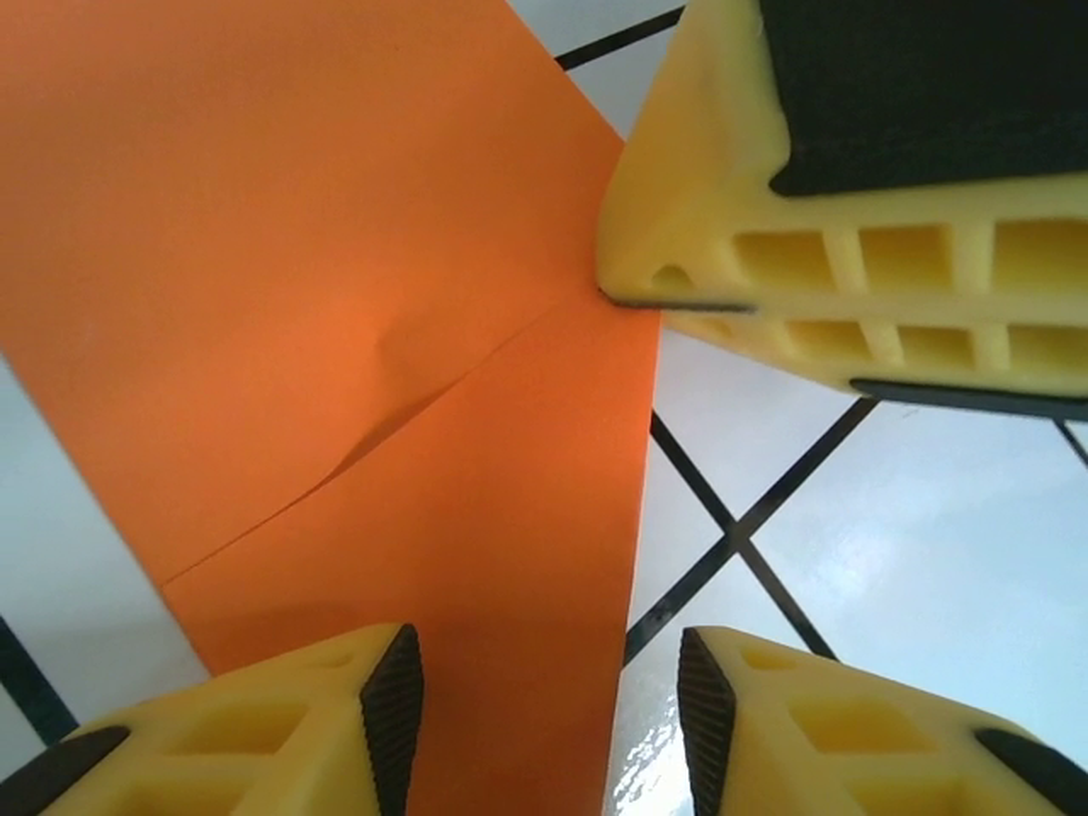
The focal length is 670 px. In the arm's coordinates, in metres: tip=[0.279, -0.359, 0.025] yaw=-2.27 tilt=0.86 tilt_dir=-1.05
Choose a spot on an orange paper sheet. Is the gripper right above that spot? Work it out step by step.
Orange paper sheet: at (308, 327)
Spot straight below the gripper: (513, 655)
Offset right in the image ≈ -0.037 m
Offset up in the image ≈ 0.050 m
Image right, in the arm's axes = (cos(yaw), sin(yaw)) = (cos(-2.27), sin(-2.27)) = (-0.644, -0.765)
Image up, in the arm's axes = (-sin(yaw), cos(yaw)) = (0.765, -0.644)
Move = offset right · image right + offset up · image up = -0.037 · (-0.644, -0.765) + 0.050 · (0.765, -0.644) = (0.062, -0.004) m
Target = tip + move = (0.279, -0.359) + (0.062, -0.004) = (0.341, -0.363) m
Length of the move = √(0.062² + (-0.004)²) = 0.062 m
Lined up (within 0.02 m)? 0.062 ≥ 0.02, so no
